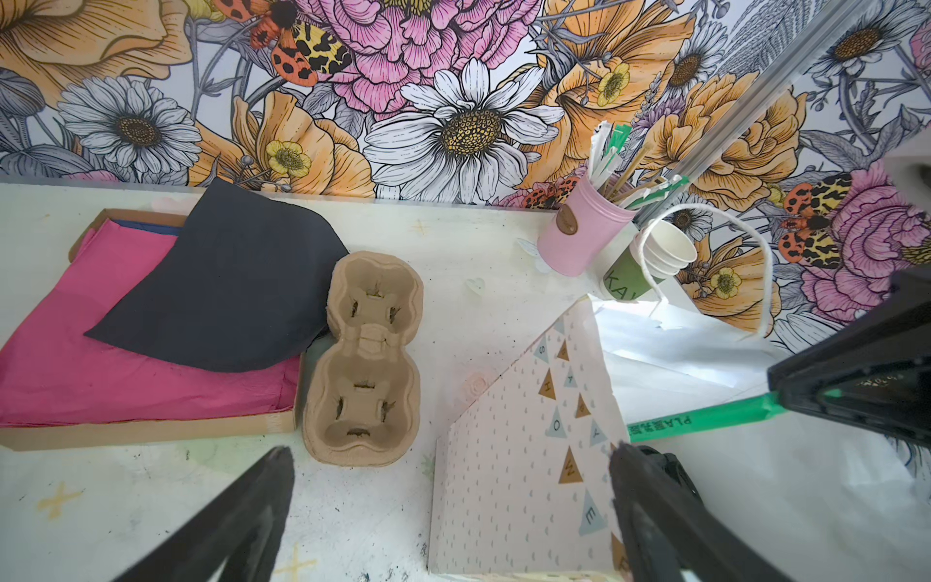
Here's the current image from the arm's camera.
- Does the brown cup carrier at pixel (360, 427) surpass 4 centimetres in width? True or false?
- true
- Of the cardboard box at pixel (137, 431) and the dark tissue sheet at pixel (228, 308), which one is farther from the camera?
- the dark tissue sheet
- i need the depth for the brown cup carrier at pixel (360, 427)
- 0.331 metres
